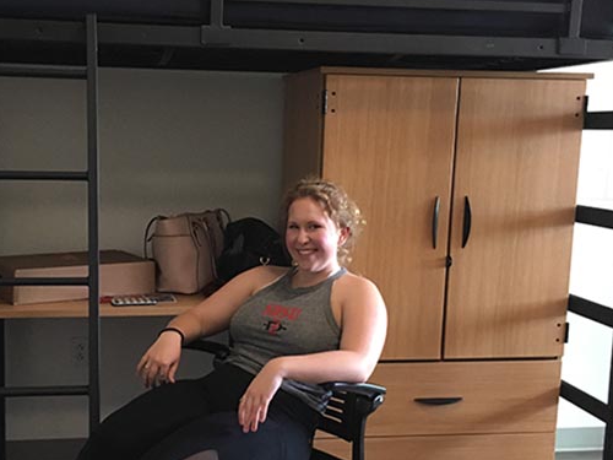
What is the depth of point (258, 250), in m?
3.035
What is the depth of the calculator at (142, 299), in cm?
289.2
